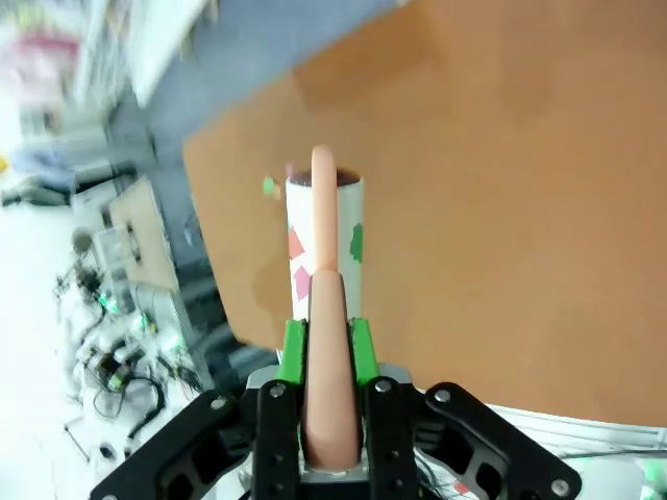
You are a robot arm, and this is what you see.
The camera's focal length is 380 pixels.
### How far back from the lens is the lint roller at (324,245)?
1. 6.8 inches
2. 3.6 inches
1

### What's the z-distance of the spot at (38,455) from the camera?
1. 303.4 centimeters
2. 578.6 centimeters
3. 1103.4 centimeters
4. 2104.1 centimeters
1

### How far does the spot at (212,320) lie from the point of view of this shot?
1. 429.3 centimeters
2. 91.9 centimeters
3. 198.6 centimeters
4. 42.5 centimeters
3

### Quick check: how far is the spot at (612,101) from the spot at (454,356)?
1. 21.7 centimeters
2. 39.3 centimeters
2

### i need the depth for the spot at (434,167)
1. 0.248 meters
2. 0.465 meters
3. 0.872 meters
2

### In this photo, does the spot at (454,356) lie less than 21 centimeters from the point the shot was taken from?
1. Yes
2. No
2

